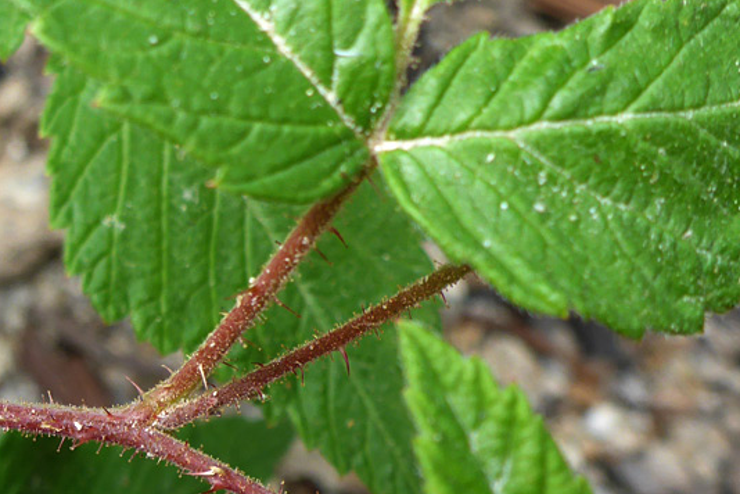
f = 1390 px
What's the depth to pixel [50, 13]? Reply in plain English. Answer: Roughly 9 centimetres.
quick q: pixel [678, 140] farther from cam than pixel [169, 321]? Yes or no? Answer: No.
Estimate the distance between the camera and the hairy stem near [311, 348]. Reply in plain English. Answer: It's about 9 centimetres away.
How far is pixel [165, 15] from me, looking through this camera? Reply in plain English. Answer: That's 9 centimetres.
